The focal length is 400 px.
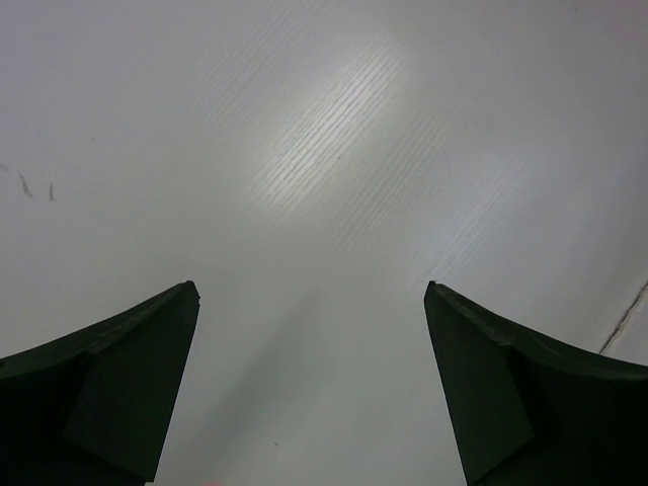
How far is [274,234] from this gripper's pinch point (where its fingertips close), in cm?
17.6

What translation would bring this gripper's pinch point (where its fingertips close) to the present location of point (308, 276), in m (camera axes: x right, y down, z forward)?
(-0.009, 0.009, 0.177)

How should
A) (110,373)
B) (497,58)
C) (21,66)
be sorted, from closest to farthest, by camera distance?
(110,373) → (21,66) → (497,58)

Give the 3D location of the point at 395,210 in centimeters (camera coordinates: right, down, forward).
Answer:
(5.8, -2.9, 33.9)

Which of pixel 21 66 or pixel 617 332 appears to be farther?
pixel 617 332

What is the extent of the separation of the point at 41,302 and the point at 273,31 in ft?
0.889

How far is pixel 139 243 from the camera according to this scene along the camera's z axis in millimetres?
299

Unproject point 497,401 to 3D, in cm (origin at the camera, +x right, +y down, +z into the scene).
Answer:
(3.8, 3.5, 8.9)

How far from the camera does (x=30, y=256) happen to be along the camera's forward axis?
0.935 ft

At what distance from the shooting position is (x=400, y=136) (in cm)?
33.8

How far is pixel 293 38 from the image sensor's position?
0.318m

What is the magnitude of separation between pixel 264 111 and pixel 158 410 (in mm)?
252

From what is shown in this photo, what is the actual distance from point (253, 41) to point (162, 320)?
266 mm

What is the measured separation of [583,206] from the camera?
0.377 m

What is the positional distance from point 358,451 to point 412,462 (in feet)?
0.171

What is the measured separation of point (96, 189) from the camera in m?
0.292

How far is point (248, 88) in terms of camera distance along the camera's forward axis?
1.023 feet

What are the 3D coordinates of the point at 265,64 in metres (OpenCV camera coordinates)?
(-0.049, -0.143, 0.314)

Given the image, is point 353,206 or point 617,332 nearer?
point 353,206

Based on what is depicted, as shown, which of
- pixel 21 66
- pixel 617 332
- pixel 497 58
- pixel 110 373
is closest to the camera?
pixel 110 373

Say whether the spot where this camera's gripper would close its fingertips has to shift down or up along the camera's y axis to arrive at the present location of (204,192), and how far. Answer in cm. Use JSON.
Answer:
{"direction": "up", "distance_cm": 5.8}

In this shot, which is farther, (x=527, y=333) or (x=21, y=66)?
(x=21, y=66)

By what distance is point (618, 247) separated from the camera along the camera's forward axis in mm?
386

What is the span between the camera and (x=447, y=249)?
0.350 m

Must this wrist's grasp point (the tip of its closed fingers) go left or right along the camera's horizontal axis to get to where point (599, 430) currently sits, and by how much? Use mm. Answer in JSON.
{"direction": "right", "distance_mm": 46}

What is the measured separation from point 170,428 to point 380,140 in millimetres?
287

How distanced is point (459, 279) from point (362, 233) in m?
0.098
